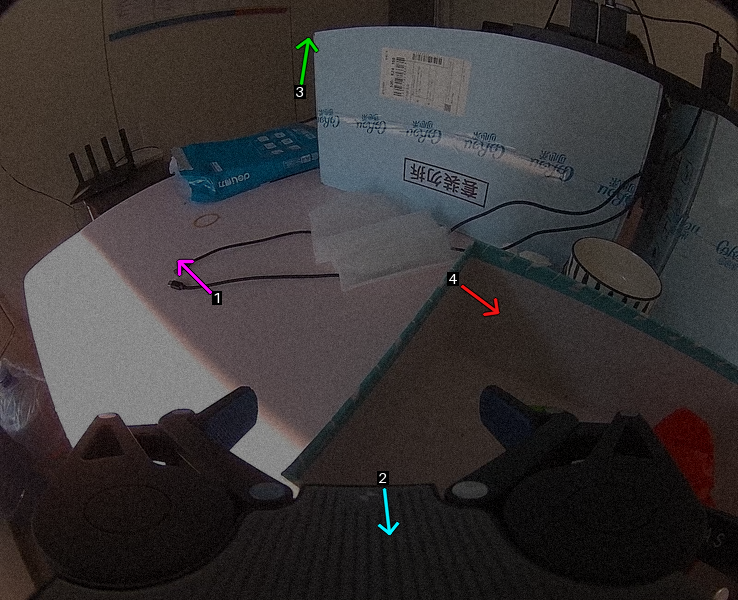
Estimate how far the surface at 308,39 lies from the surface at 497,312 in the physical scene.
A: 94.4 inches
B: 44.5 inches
A: 94.4 inches
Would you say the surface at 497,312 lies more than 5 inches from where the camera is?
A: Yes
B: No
A: Yes
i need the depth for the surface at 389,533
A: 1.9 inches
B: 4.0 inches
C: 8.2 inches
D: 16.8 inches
A: 1.9 inches
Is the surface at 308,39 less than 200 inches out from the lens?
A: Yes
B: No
A: Yes
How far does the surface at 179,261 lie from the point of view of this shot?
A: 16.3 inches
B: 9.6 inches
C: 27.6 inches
A: 16.3 inches
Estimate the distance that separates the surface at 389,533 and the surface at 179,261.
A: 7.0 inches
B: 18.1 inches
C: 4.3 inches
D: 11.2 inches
B: 18.1 inches
